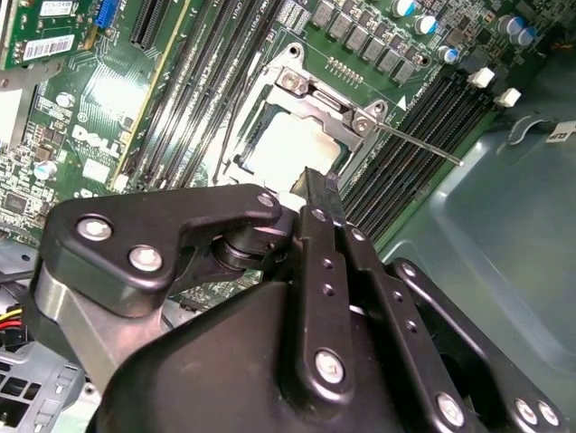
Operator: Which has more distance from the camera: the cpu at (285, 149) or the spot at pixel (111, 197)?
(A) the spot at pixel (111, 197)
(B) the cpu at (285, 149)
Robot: B
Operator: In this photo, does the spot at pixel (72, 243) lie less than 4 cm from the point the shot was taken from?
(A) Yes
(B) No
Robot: B
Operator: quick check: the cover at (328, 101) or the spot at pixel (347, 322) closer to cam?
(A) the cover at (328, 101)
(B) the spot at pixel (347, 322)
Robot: B
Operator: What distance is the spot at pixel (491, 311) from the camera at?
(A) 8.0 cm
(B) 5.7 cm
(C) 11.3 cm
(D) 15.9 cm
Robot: D
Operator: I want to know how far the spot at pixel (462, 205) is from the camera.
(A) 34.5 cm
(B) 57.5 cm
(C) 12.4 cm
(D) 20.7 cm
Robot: D
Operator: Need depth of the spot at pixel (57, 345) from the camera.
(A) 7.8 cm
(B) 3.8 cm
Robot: A
